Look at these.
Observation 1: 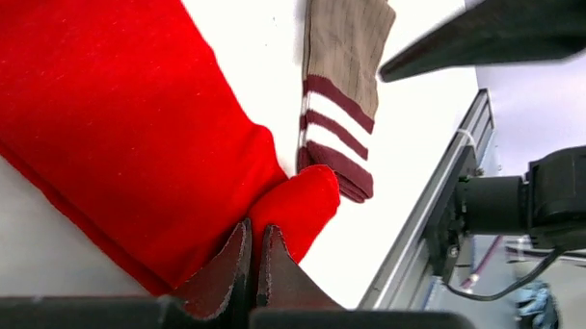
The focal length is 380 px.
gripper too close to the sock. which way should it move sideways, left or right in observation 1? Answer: Right
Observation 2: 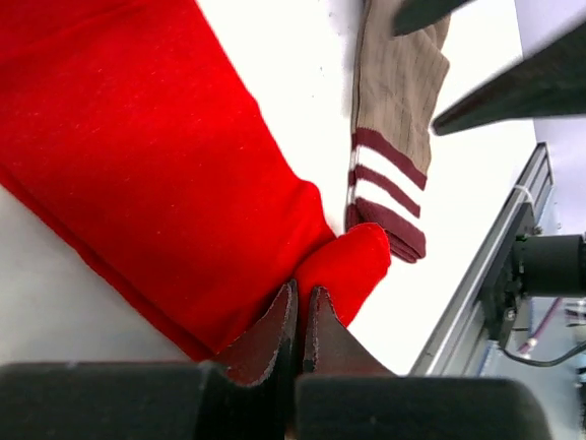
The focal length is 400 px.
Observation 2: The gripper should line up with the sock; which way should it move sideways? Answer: Left
